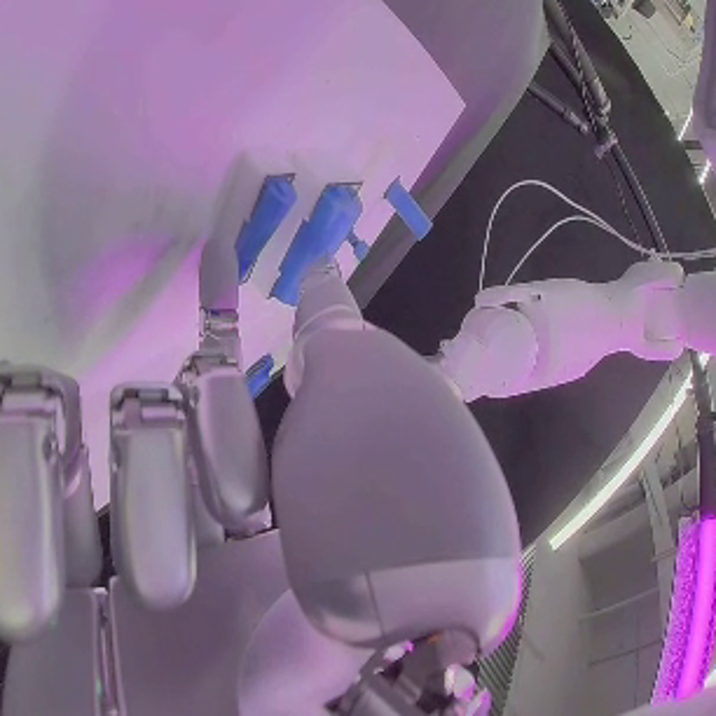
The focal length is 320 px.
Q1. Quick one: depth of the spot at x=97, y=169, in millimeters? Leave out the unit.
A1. 56

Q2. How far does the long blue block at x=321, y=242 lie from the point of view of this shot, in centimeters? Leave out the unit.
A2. 14.8

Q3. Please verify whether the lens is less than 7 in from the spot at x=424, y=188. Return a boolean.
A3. False

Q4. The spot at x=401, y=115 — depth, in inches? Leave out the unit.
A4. 7.4

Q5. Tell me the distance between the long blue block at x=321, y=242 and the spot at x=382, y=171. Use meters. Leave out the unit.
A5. 0.111

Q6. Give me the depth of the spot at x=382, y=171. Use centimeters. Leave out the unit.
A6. 22.7

